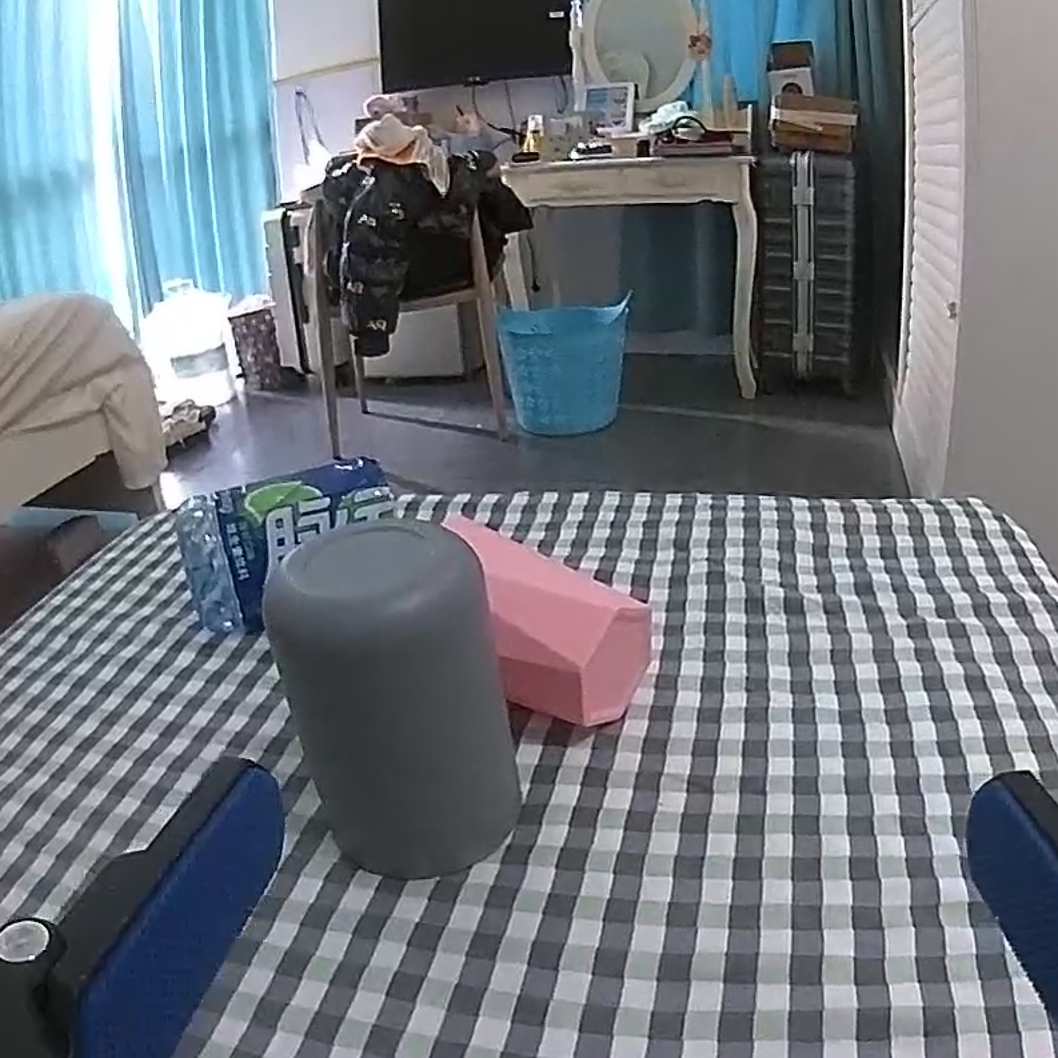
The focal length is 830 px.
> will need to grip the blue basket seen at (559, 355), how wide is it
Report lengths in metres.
0.300
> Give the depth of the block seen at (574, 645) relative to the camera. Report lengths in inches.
11.6
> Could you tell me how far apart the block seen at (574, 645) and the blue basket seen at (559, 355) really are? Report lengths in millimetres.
1847
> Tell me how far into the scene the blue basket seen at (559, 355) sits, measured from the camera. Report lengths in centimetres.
206.5
